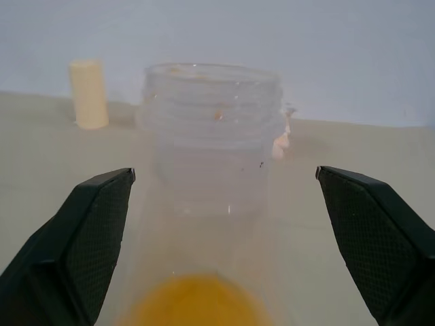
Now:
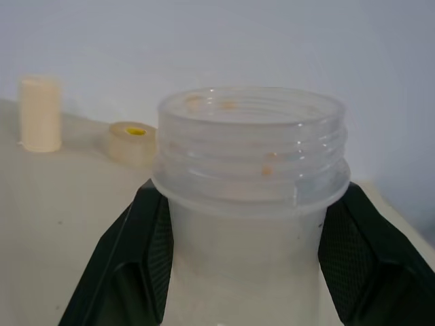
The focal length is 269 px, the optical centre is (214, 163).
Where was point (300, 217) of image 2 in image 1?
moved
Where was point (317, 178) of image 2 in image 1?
moved
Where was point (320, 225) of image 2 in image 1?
on the gripper
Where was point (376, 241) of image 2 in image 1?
on the gripper
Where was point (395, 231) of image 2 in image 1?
on the gripper
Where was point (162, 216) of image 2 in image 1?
on the gripper
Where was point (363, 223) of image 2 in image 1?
on the gripper
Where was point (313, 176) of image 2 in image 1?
moved
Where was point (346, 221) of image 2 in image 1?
on the gripper
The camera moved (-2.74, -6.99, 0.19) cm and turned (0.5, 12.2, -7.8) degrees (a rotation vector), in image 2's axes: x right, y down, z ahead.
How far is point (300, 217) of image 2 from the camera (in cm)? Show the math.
Same point in image 1: it moved, so can't triangulate
Estimated depth ~ 6.6 cm
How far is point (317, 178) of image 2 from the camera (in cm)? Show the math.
Same point in image 1: it moved, so can't triangulate
Estimated depth ~ 7.0 cm
